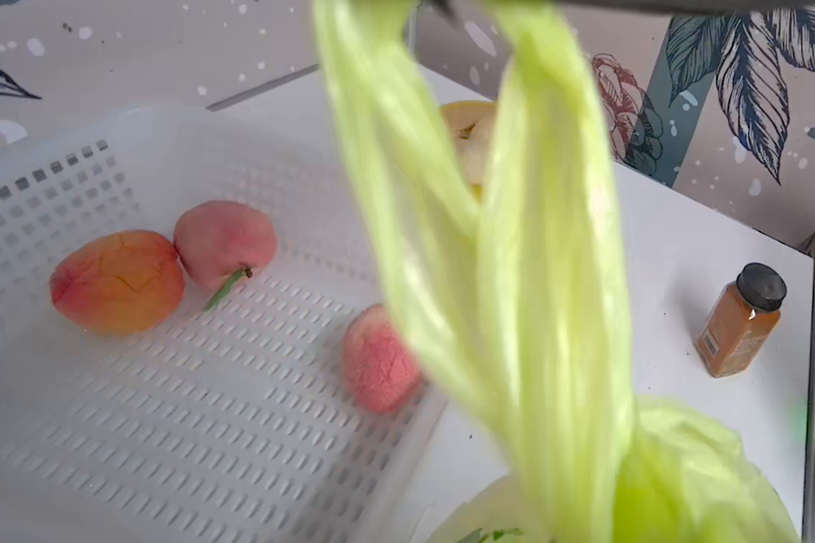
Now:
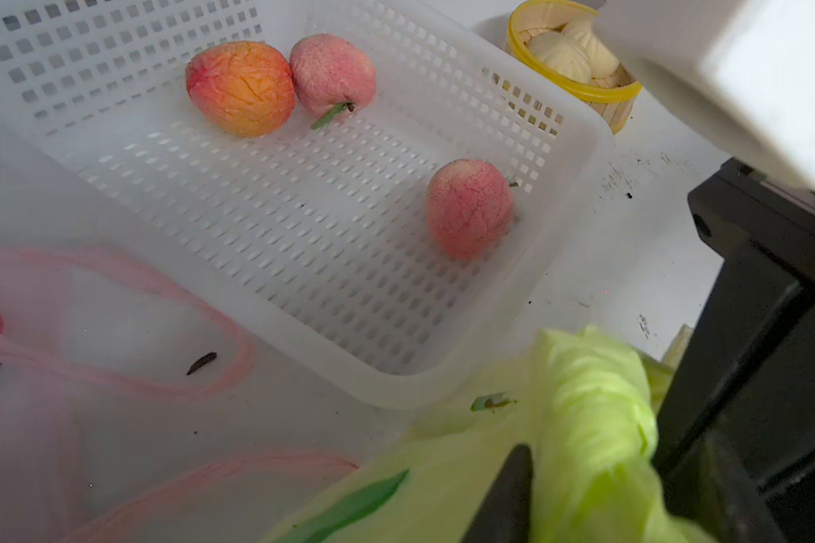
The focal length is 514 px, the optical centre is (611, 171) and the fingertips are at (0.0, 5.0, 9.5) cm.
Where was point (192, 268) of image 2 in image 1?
[55, 524]
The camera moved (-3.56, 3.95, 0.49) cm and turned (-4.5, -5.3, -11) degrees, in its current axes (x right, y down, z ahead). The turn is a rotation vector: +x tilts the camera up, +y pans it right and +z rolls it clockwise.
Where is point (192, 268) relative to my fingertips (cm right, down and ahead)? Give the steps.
Match in image 1: (55, 524)
Lens distortion: small, but non-square pixels can throw off triangulation
Estimated depth ~ 23.5 cm
Right of the camera ~ -19.2 cm
Down from the camera ~ 4.2 cm
Offset = (right, down, depth) - fingertips = (-19.2, 4.2, 23.5) - (0.0, 5.0, 9.5) = (-19.2, -0.8, 14.0) cm
Between the fingers? no
